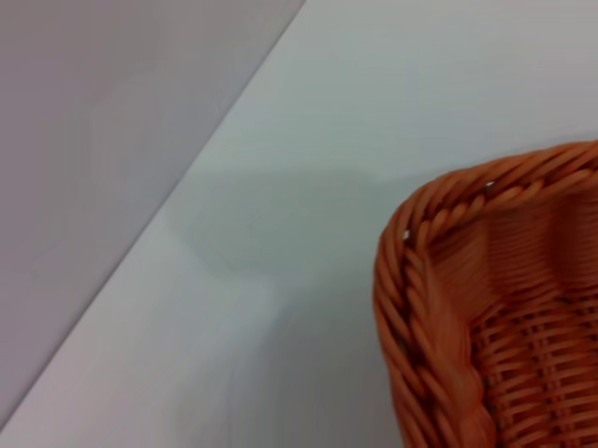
- the spot at pixel (430,153) z-depth: 10.7 inches.
- the spot at pixel (363,318) depth from viewpoint: 10.2 inches.
- the spot at pixel (92,200) camera range: 10.3 inches.
- range to the spot at pixel (298,350): 10.4 inches.
- the spot at pixel (403,95) depth from viewpoint: 11.1 inches.
- the spot at pixel (334,339) depth from viewpoint: 10.3 inches.
